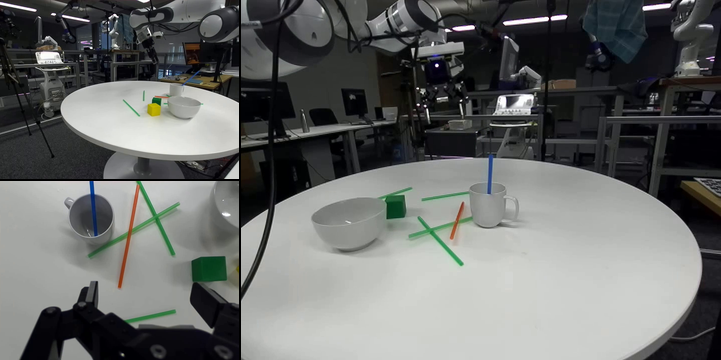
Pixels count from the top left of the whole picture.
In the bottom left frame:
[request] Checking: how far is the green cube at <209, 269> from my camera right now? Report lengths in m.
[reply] ~0.356 m
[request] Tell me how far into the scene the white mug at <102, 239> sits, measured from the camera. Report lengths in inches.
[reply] ~14.3 in
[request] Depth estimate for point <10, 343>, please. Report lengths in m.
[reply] ~0.415 m
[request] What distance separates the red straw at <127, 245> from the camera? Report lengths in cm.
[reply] ~41.9 cm
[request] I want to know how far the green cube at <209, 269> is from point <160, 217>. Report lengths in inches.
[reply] ~6.5 in
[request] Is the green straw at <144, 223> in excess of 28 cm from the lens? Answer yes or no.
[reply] yes
